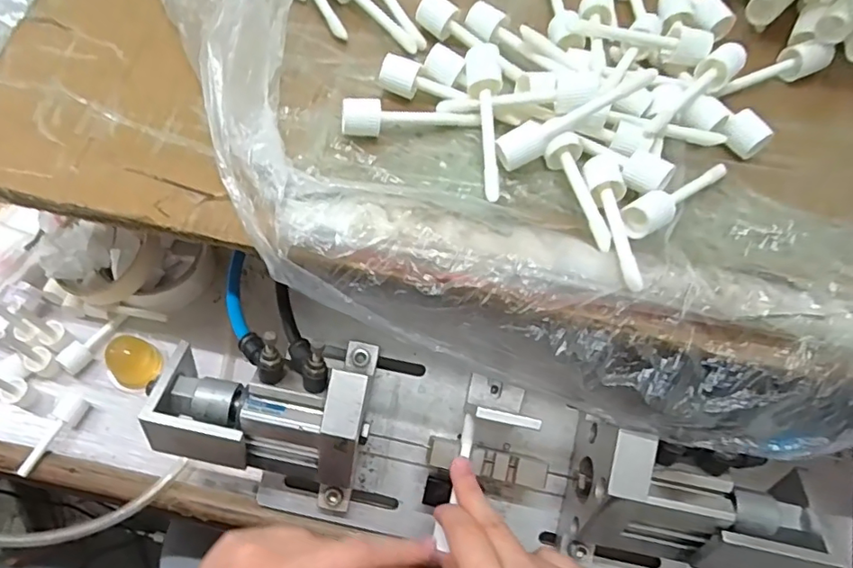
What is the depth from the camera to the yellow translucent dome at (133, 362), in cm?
40.2
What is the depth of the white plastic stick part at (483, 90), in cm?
29.5
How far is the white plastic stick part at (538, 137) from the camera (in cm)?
28.6
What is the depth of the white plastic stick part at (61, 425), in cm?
39.4
